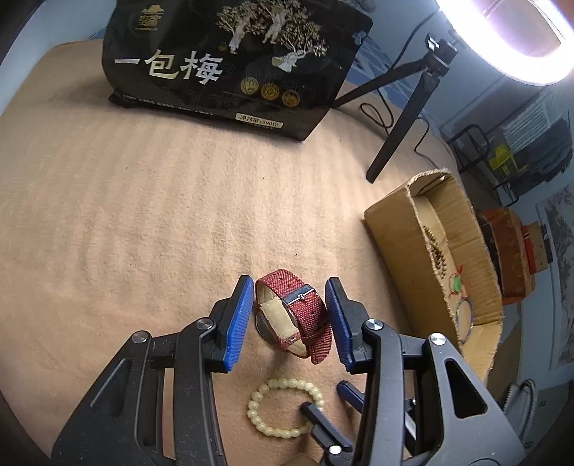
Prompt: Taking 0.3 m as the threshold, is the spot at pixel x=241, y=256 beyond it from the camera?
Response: No

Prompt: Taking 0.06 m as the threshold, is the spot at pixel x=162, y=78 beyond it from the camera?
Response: Yes

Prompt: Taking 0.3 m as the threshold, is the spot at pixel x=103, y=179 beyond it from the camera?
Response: No

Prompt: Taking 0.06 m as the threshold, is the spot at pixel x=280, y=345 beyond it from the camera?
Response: Yes

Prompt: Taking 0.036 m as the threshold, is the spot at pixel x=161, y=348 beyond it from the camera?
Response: Yes

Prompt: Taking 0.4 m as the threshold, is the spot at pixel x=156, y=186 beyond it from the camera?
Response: No

